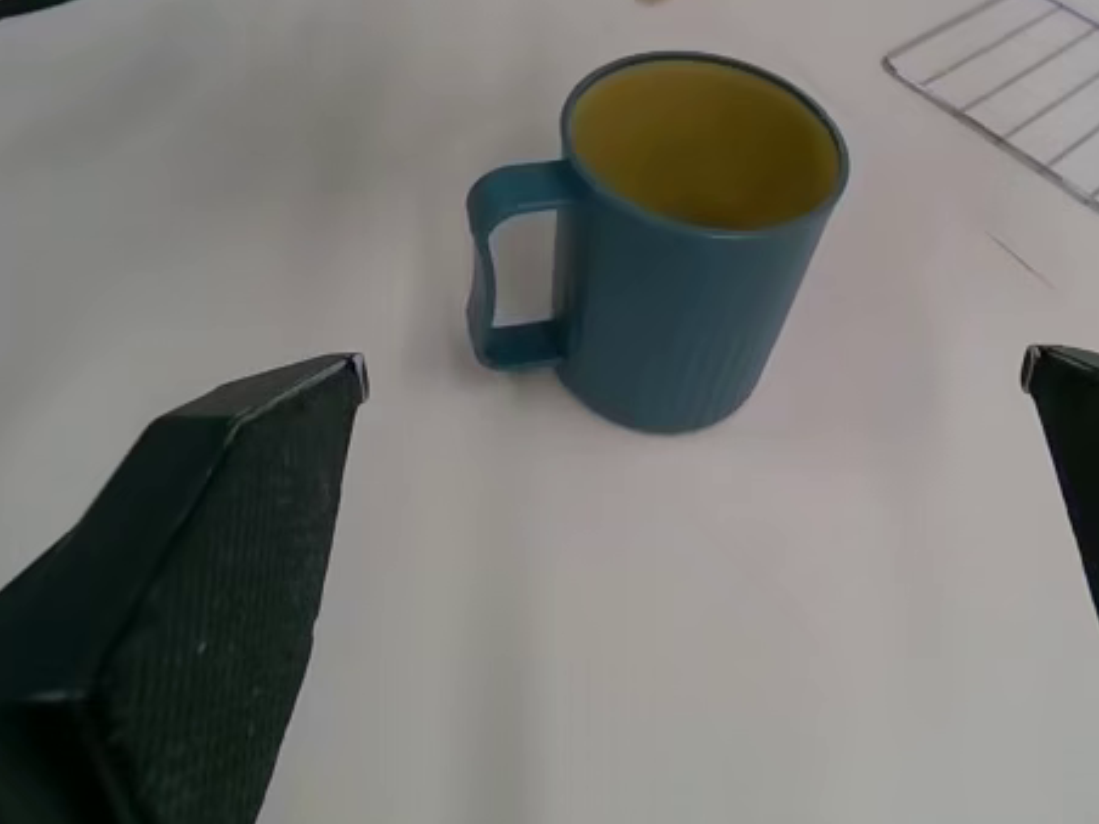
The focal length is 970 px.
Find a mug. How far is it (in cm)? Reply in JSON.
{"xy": [699, 181], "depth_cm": 30.8}
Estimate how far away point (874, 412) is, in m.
0.330
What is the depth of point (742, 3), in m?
0.497
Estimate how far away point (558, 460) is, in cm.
30.3
